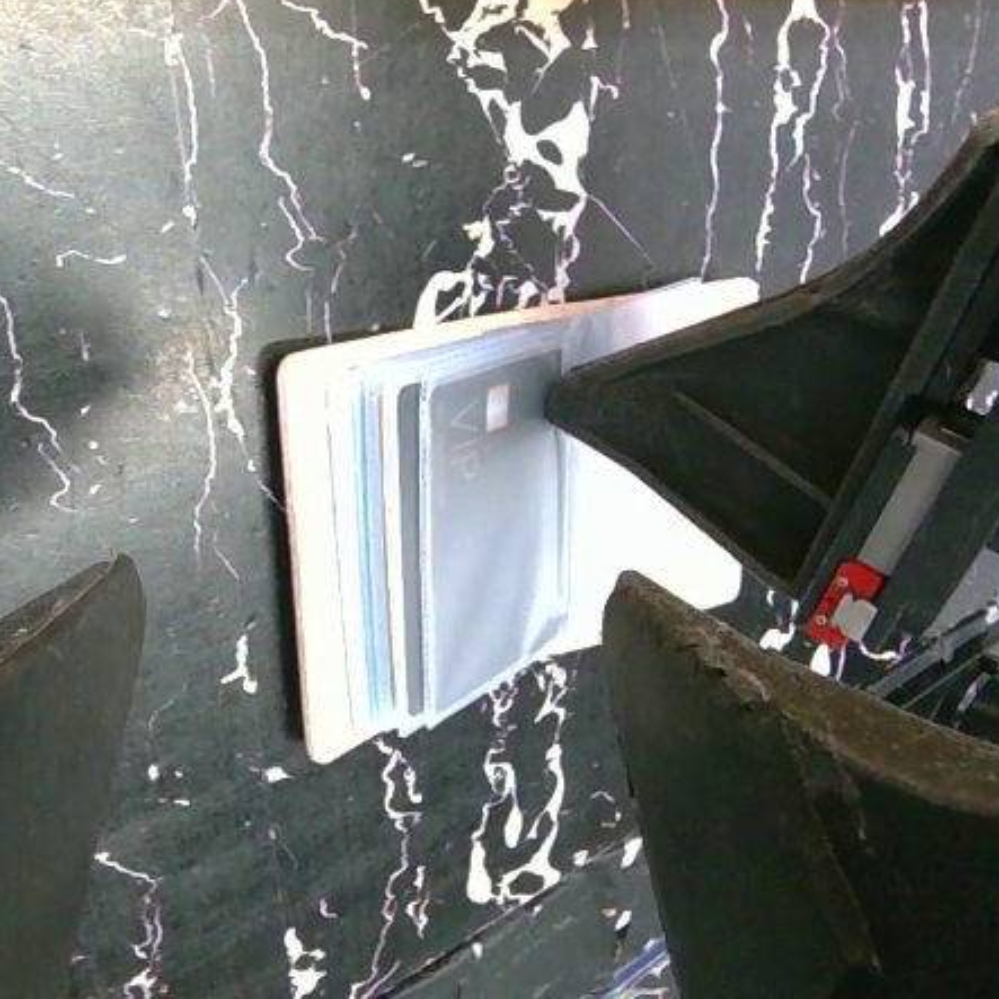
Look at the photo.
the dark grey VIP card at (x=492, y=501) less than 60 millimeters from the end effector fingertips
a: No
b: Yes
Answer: a
